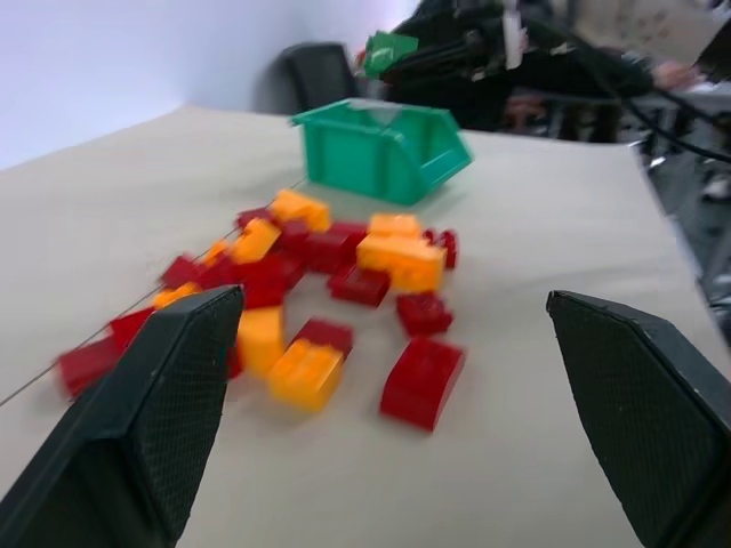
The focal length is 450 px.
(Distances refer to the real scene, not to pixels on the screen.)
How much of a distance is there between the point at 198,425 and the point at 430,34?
339 mm

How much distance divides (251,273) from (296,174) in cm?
29.2

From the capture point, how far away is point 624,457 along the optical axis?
2.93 inches

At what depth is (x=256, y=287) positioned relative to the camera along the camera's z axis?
0.927 feet

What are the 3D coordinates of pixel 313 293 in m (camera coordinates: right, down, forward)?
(-0.037, 0.013, 0.327)

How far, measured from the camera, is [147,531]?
6.4 cm

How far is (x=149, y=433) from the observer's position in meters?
0.06

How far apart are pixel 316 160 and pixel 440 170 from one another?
14.0 cm

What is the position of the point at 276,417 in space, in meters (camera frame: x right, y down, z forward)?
(-0.045, 0.073, 0.230)

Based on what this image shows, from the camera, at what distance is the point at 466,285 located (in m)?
0.34

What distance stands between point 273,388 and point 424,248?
0.488ft

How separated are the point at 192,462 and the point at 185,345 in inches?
0.80

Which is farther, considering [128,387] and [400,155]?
[400,155]

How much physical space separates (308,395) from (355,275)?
0.376ft

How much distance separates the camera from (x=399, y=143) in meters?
0.43

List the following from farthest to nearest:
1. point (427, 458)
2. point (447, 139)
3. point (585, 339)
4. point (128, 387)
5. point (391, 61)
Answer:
point (447, 139) → point (391, 61) → point (427, 458) → point (585, 339) → point (128, 387)

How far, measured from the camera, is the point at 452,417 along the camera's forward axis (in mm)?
231

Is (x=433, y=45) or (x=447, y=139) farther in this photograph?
(x=447, y=139)

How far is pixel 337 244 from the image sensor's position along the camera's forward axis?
34.0 cm

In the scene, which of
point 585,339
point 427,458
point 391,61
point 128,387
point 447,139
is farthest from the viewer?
point 447,139

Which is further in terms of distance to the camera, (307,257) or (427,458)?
(307,257)

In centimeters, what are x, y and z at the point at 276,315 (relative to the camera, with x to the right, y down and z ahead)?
(-5.2, 2.4, 26.5)

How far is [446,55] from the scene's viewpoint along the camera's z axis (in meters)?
0.33
